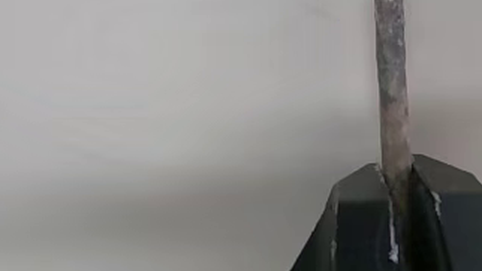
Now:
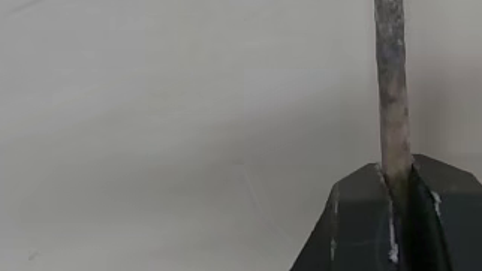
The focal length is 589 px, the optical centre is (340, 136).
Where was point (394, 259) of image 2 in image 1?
on the gripper
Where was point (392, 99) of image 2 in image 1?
moved
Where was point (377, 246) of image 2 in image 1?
on the gripper
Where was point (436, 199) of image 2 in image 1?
on the gripper
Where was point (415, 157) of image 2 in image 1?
on the gripper
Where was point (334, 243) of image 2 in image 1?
on the gripper
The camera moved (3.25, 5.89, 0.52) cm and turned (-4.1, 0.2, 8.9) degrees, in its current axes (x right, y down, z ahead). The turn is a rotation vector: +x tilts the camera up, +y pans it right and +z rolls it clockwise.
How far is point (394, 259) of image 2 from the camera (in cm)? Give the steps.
Match in image 1: it moves with the camera, so can't triangulate
Depth ≈ 6.7 cm
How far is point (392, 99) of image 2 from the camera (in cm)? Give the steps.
Match in image 1: it moved, so can't triangulate
Depth ≈ 9.4 cm
